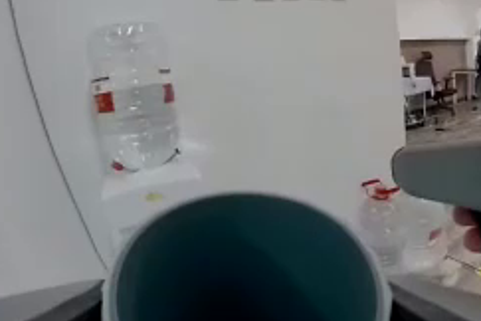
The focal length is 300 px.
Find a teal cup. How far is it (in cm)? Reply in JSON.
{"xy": [248, 312], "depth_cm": 10.5}
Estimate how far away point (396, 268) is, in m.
1.378
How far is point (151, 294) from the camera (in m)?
0.087
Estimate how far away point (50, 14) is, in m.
0.919
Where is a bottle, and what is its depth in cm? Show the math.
Location: (133, 94)
Opposite edges: (125, 25), (141, 169)
Apparent size = √((141 - 125)² + (169 - 25)²) = 145 px
Physical size ≈ 44.3 cm
Depth = focal length · physical size / apparent size = 300 · 44.3 / 145 = 91.7 cm
